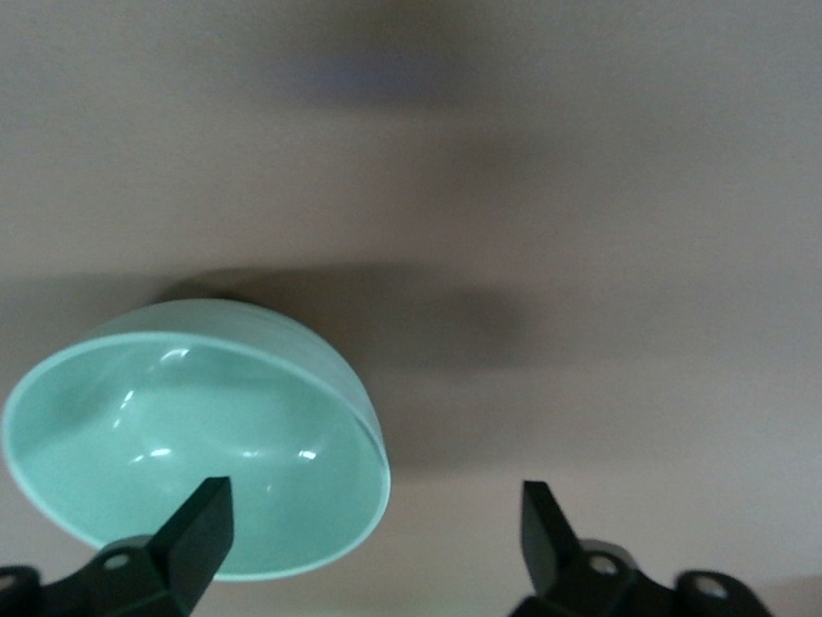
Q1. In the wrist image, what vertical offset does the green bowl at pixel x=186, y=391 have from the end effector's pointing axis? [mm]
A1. 18 mm up

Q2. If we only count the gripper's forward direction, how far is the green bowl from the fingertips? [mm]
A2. 56 mm

